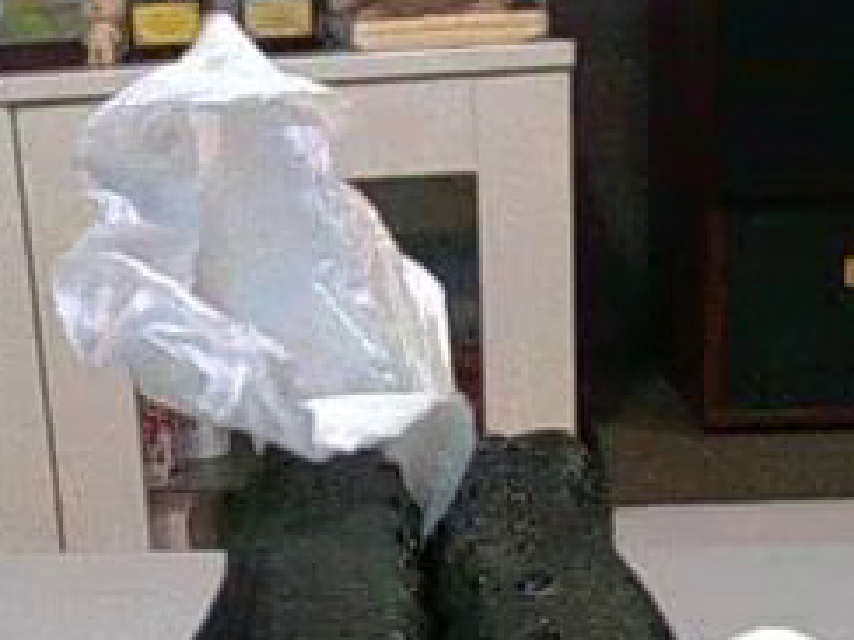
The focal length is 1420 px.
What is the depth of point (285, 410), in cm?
9.2
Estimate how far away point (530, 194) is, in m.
0.91
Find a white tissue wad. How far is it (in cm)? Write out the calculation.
Position in the image: (253, 292)
Endpoints: (78, 144), (450, 359)
Span in pixels = sqrt((450 - 78)^2 + (359 - 144)^2) = 430 px
Physical span ≈ 3.1 cm
Depth = focal length * physical span / span in pixels = 1420 * 3.1 / 430 = 10.2 cm
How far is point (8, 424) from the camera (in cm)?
99.2
